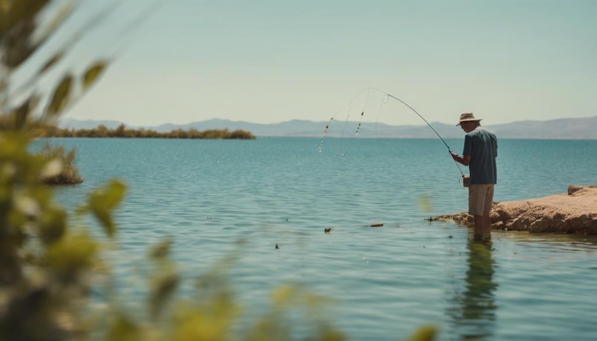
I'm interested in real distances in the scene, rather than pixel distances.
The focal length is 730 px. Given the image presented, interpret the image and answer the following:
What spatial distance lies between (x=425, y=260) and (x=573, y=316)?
11.7ft

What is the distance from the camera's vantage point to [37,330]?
1.59 m

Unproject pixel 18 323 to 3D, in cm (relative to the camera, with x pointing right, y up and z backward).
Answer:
(-59, -32, -156)

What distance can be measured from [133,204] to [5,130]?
60.0 feet

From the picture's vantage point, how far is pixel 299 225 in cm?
1583

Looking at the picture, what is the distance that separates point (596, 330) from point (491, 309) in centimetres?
107

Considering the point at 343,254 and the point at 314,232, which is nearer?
the point at 343,254

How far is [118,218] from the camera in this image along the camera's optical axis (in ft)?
53.1

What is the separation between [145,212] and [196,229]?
402cm

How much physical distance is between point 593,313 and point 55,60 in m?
6.87

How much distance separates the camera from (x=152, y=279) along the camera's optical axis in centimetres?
176

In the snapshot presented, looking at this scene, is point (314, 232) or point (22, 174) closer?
point (22, 174)

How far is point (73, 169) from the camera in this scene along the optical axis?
89.1ft

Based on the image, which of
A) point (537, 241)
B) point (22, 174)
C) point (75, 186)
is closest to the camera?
point (22, 174)

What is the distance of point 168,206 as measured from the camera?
64.4 ft

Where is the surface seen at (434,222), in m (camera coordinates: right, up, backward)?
(3.01, -1.15, -16.30)

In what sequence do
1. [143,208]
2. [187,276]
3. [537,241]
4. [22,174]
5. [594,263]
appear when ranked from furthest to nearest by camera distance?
[143,208], [537,241], [594,263], [187,276], [22,174]

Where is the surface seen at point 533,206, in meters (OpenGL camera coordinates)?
(4.63, -0.70, -14.45)

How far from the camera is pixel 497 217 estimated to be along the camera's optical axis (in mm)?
14727

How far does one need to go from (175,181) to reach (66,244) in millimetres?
31321

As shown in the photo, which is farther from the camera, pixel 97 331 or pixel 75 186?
pixel 75 186

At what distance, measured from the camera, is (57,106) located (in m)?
1.96

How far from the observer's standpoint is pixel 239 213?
60.1 feet
